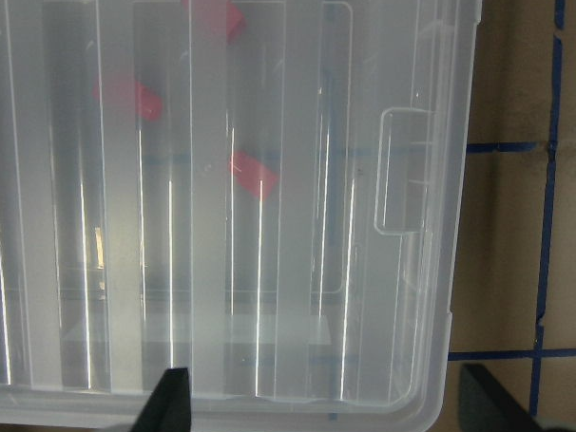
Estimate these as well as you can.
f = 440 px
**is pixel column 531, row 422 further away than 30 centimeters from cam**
no

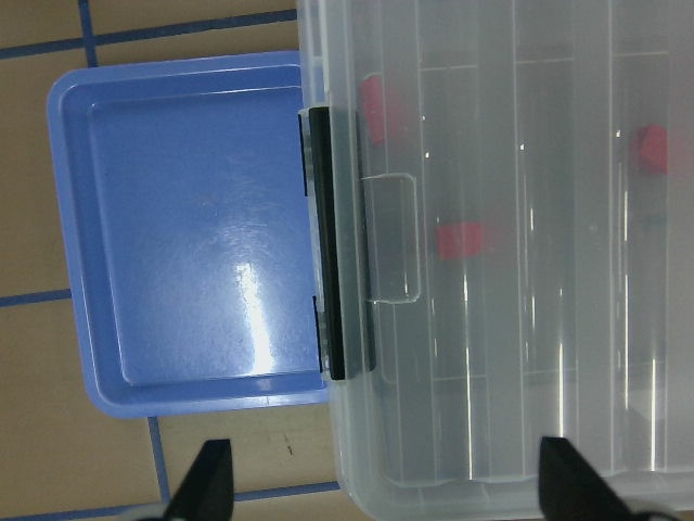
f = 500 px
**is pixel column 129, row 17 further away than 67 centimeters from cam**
no

